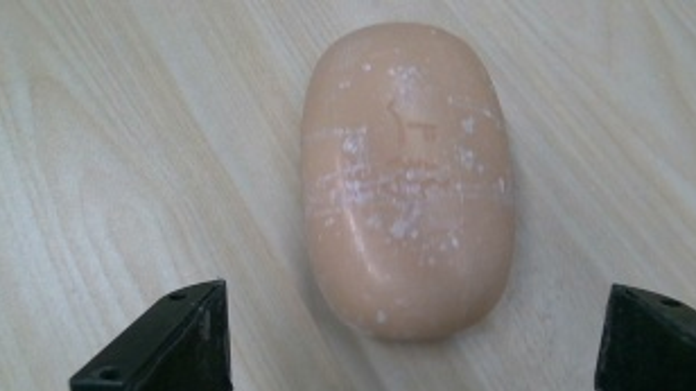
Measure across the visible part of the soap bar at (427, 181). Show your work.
True size ≈ 5.6 cm
Endpoints: (303, 181), (514, 181)
Apparent size = 514 − 303 = 211 px
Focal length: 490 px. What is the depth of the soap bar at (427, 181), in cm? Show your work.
Distance = focal length × true size ÷ apparent size = 490 × 5.6 ÷ 211 = 13.0 cm
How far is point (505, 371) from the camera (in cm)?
14.4
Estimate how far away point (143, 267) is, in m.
0.15
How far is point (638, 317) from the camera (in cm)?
8.4
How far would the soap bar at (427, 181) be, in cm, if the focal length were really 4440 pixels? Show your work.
Distance = focal length × true size ÷ apparent size = 4440 × 5.6 ÷ 211 = 117.8 cm
